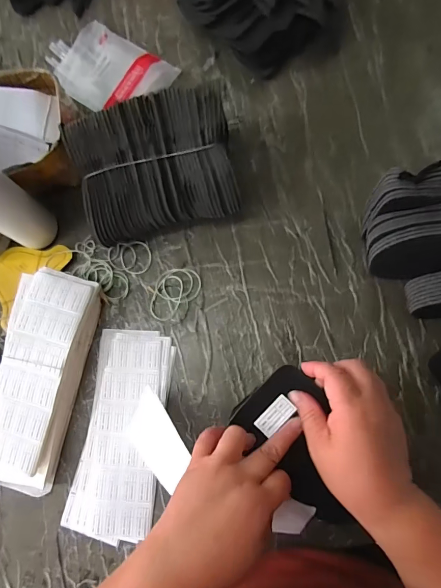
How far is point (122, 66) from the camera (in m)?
0.540
